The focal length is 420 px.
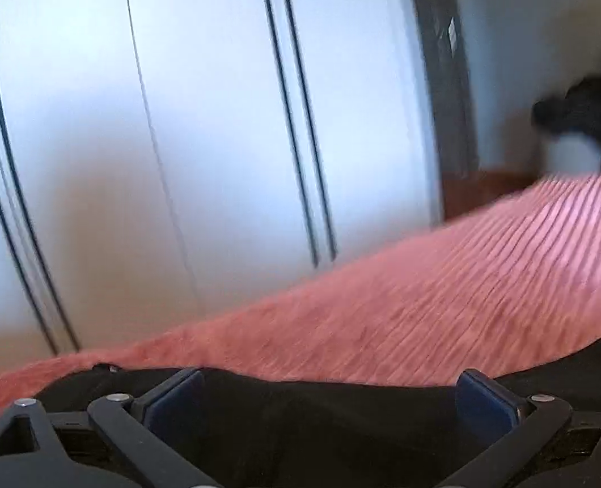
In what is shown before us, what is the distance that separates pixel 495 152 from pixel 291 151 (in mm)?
1919

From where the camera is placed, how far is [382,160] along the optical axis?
1395 mm

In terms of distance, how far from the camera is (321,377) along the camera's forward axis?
0.946ft

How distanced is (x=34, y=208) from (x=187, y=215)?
441mm

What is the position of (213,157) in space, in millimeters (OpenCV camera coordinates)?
(-243, -243, 1176)

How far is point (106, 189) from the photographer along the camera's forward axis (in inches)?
42.59

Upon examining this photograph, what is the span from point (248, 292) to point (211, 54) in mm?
708

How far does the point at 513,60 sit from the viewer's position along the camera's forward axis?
223.3 cm

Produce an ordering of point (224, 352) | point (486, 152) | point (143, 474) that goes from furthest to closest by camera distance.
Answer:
1. point (486, 152)
2. point (224, 352)
3. point (143, 474)

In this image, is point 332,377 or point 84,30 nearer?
point 332,377

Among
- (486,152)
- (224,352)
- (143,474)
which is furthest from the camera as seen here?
(486,152)

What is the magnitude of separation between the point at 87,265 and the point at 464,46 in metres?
2.651

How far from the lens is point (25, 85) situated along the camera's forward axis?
0.946m

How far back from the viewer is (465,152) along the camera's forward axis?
9.221ft

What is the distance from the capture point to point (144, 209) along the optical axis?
112.8 cm

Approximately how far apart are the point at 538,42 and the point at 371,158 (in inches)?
61.70

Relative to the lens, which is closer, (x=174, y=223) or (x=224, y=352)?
(x=224, y=352)

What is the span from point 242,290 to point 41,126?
75.6cm

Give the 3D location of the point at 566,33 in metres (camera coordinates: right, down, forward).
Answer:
(1.399, -1.181, 1.811)

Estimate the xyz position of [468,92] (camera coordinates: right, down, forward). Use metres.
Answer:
(1.116, -1.052, 2.652)

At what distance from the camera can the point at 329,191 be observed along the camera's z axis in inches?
52.46

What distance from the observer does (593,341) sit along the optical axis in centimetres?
24.2

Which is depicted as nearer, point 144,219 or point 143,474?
point 143,474
